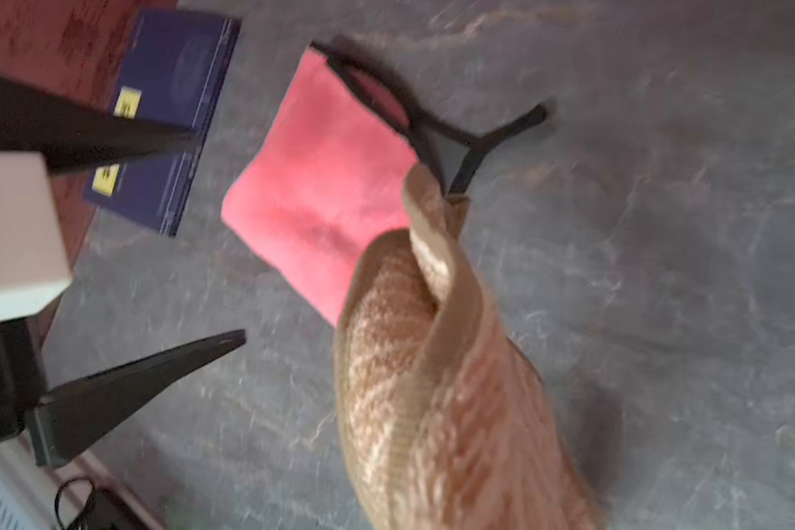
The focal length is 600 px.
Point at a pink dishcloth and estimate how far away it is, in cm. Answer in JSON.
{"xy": [313, 200], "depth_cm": 44.0}
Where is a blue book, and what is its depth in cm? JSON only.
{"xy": [177, 55], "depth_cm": 53.7}
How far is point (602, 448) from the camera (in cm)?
34.7
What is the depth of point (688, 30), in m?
0.353
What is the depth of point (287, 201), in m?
0.442
